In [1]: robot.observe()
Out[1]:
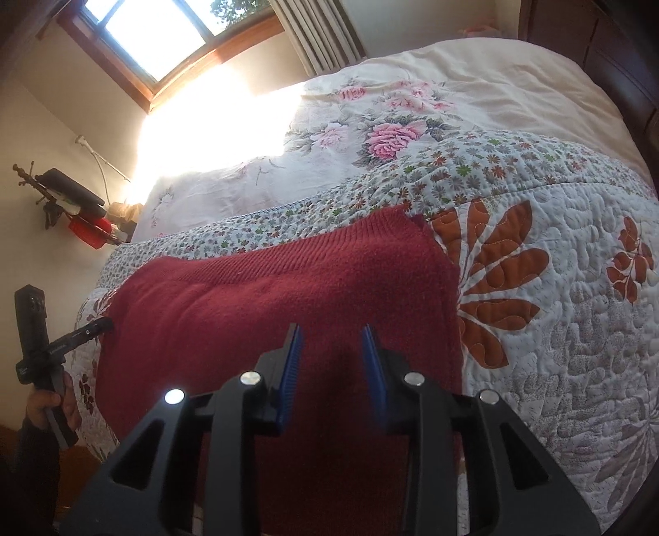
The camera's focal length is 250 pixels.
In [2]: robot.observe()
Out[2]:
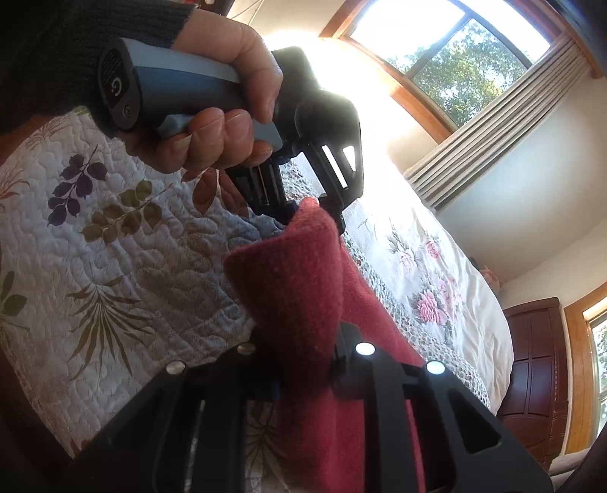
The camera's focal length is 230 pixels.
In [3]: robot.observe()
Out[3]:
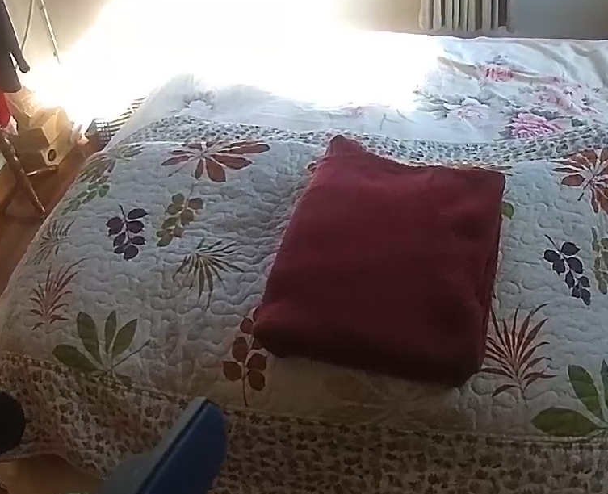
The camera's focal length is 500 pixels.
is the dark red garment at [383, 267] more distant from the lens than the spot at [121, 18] No.
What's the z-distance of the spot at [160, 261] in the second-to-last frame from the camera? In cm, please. Approx. 17.5 cm.
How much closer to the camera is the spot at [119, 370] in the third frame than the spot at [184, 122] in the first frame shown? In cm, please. 88.8 cm.
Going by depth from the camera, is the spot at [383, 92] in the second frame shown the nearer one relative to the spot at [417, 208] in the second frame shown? No.
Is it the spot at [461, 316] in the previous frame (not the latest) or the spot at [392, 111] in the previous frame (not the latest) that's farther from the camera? The spot at [392, 111] in the previous frame (not the latest).
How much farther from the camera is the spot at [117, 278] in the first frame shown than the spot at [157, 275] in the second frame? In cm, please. 27.1 cm.
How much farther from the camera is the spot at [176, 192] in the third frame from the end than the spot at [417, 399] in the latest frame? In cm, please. 45.9 cm.
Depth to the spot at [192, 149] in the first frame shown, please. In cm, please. Approx. 110.5 cm.
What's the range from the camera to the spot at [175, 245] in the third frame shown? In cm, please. Approx. 64.9 cm.
